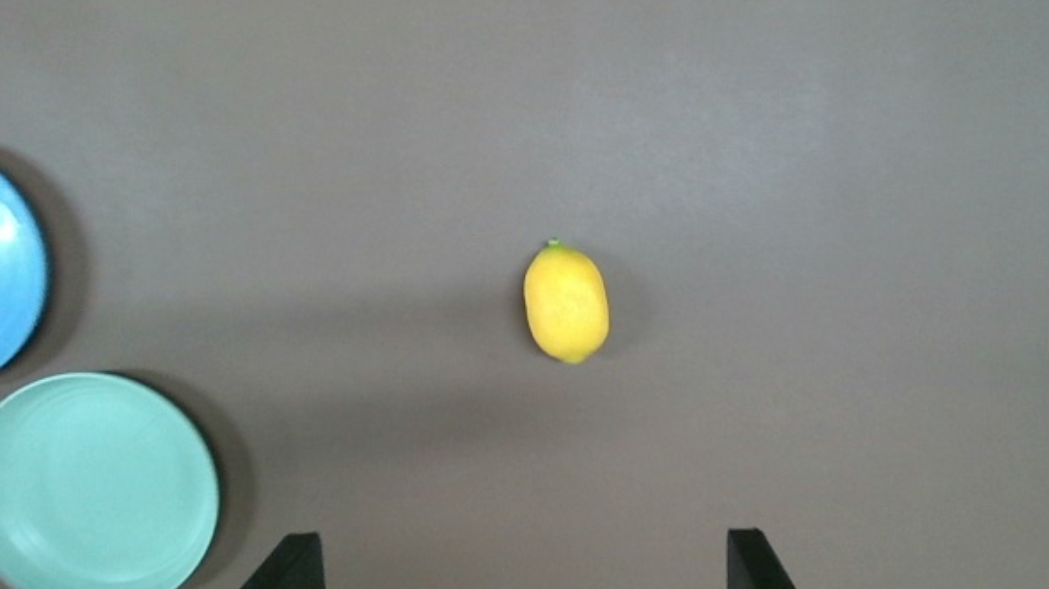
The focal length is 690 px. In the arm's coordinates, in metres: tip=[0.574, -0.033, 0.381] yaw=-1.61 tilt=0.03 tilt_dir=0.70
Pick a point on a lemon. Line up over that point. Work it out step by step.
Lemon: pixel (565, 297)
Where the gripper would land: (562, 330)
Error right in the image ≈ 0.002 m
Error up in the image ≈ 0.024 m
Image right, in the arm's axes = (cos(yaw), sin(yaw)) = (cos(-1.61), sin(-1.61)) = (-0.039, -0.999)
Image up, in the arm's axes = (-sin(yaw), cos(yaw)) = (0.999, -0.039)
Move = error right × image right + error up × image up = 0.002 × (-0.039, -0.999) + 0.024 × (0.999, -0.039) = (0.024, -0.003) m
New position = tip + move = (0.574, -0.033) + (0.024, -0.003) = (0.598, -0.036) m
Distance to move = √(0.024² + (-0.003)²) = 0.024 m
Already lined up (within 0.02 m)? 0.024 ≥ 0.02, so no
